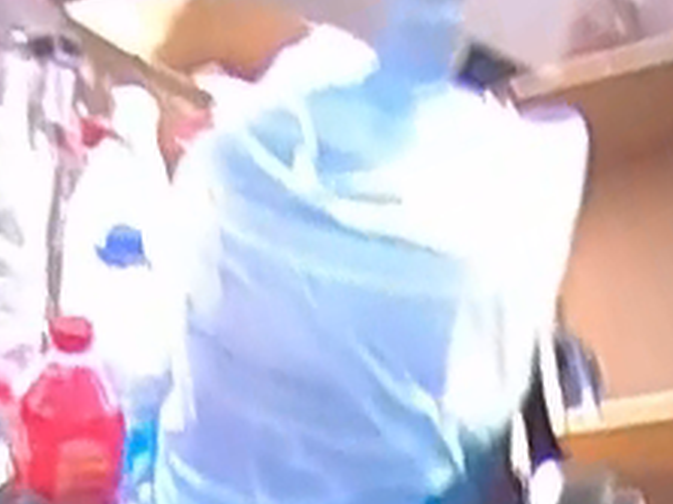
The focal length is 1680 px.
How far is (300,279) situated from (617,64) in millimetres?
460

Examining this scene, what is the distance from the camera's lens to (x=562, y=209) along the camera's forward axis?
1179 mm

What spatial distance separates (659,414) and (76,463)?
16.49 inches

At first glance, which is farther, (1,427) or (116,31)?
(116,31)

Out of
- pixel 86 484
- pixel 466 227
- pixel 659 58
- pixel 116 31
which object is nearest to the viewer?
pixel 466 227

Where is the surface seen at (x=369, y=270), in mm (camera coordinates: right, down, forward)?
(22, 12, 1141)

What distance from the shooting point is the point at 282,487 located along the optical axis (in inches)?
47.53

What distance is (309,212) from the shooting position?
1.11m

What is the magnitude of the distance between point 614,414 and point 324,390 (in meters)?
0.21

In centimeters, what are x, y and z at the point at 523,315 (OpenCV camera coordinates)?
(12.9, 4.4, 119.0)

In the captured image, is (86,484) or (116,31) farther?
(116,31)

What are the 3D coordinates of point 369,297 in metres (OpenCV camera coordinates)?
(0.022, 0.031, 1.153)

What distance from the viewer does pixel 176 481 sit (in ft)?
4.20

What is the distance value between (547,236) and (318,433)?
211 millimetres

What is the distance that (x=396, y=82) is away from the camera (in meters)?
1.26

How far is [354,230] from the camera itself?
1.12 metres

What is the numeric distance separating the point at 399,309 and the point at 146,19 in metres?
0.86

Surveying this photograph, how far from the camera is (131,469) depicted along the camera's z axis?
1.32 metres

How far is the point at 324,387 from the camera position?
118.0 centimetres

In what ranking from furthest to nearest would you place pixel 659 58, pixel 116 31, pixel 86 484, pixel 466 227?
pixel 116 31, pixel 659 58, pixel 86 484, pixel 466 227

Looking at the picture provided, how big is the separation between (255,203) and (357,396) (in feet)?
0.55

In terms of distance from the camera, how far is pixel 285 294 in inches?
45.21

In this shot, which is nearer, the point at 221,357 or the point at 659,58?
the point at 221,357
